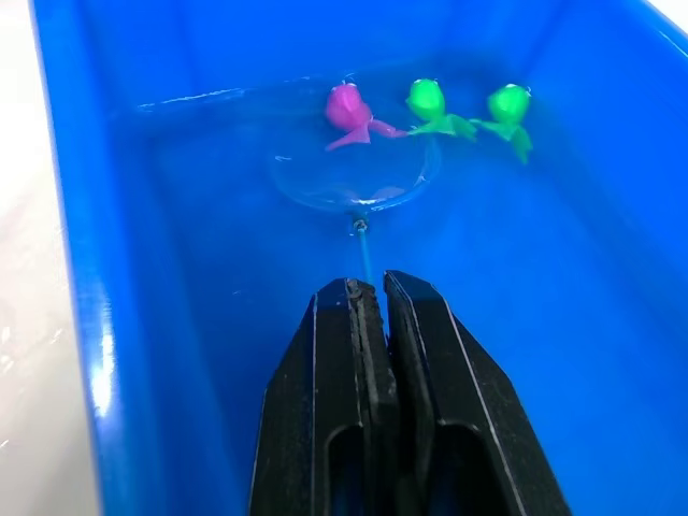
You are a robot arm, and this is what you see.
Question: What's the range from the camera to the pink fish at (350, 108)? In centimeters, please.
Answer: It's roughly 17.0 centimeters from the lens.

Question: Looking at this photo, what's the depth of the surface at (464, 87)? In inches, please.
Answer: Somewhere near 8.0 inches.

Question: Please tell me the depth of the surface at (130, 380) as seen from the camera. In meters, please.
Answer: 0.071 meters from the camera.

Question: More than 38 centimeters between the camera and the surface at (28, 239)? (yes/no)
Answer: no

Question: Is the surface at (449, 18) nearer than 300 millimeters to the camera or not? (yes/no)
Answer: yes

